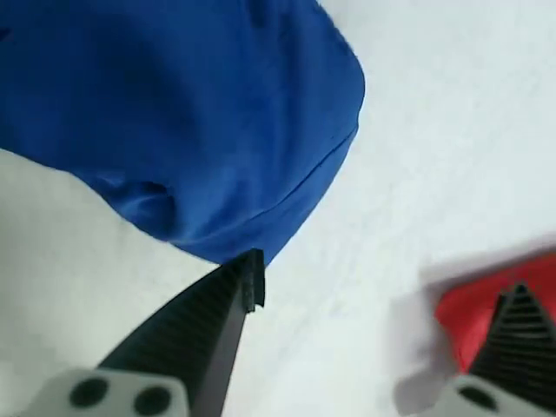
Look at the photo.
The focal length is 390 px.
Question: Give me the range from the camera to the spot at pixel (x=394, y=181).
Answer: 22.6 centimeters.

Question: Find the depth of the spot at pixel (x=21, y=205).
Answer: 21.5 centimeters.

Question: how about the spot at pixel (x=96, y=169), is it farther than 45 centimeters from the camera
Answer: No.

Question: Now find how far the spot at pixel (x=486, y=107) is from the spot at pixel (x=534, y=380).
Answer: 17.6 centimeters.

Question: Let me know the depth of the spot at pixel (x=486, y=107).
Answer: 21.6 centimeters.

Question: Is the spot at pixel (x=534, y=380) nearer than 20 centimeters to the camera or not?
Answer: Yes.

